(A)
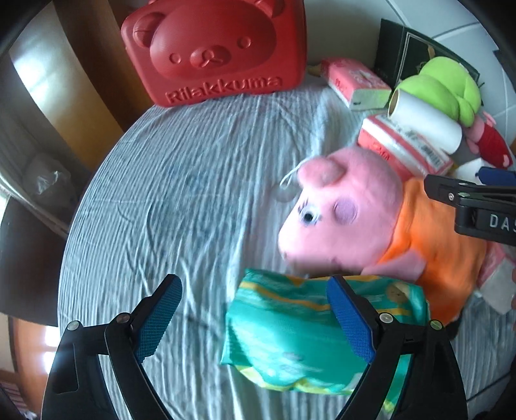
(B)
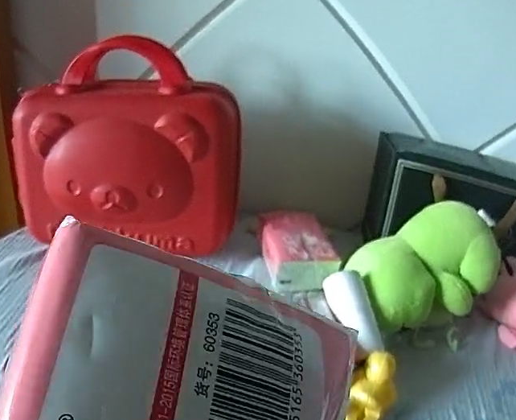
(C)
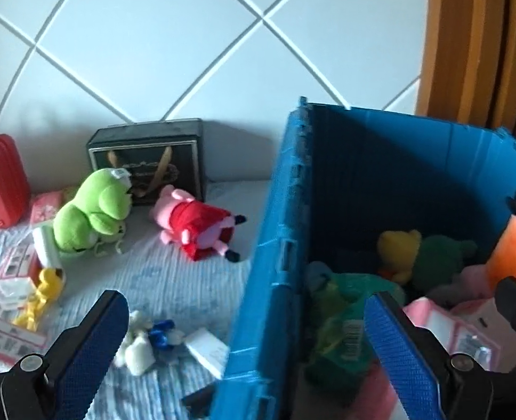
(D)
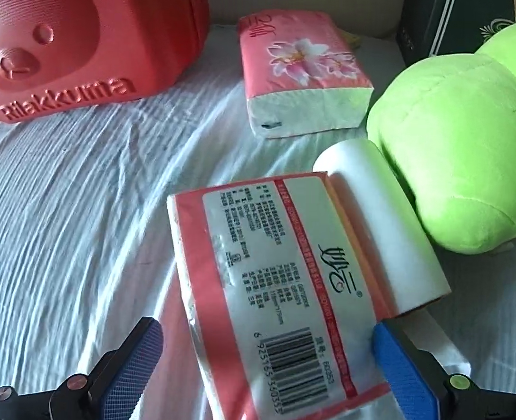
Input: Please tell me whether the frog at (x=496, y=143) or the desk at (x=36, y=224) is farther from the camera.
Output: the desk
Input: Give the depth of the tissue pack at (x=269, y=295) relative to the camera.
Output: ~11.0 cm
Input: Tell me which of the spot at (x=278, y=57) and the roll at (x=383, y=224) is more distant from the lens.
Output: the spot at (x=278, y=57)
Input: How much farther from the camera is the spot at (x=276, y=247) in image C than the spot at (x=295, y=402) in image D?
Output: 13.5 cm
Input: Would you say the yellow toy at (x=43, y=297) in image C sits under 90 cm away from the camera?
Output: yes
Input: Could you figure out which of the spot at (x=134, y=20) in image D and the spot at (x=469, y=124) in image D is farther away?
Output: the spot at (x=134, y=20) in image D
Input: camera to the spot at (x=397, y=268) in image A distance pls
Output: ~10.7 cm
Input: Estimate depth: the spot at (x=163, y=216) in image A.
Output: ~22.1 cm
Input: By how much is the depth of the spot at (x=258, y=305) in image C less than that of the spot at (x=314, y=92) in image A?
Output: 11.4 cm
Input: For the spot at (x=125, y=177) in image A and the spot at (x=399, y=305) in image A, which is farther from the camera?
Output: the spot at (x=125, y=177) in image A
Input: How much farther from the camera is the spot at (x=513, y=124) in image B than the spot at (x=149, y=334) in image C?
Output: 31.9 cm
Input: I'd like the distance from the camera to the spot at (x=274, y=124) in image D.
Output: ~20.5 cm
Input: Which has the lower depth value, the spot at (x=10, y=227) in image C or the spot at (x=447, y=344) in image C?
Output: the spot at (x=447, y=344) in image C
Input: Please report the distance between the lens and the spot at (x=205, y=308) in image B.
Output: ~10.2 cm
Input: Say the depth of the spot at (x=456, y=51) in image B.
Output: ~73.0 cm
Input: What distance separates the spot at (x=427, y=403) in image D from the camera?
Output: ~5.8 cm
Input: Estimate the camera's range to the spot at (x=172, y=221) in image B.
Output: ~63.7 cm
